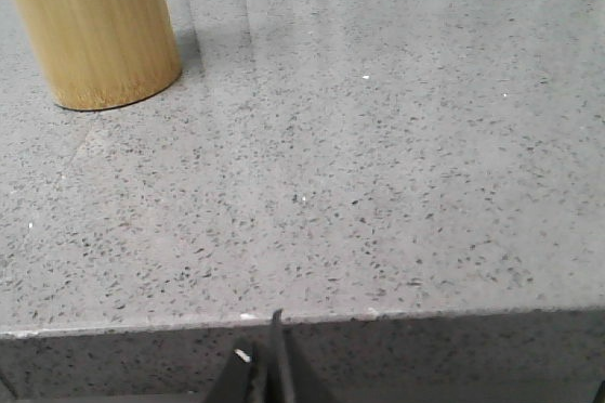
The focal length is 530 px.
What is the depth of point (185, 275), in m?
0.189
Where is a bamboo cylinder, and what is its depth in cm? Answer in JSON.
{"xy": [95, 39], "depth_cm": 27.8}
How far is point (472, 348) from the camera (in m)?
0.166
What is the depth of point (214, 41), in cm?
36.4
